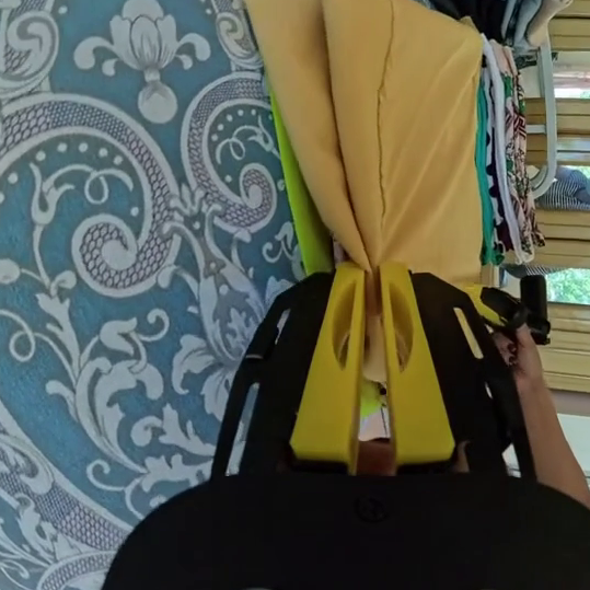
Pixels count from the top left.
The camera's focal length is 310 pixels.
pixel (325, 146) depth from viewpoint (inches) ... 4.2
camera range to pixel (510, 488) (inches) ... 1.7
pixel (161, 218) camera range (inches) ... 3.5
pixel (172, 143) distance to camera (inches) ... 3.5
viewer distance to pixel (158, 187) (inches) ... 3.4
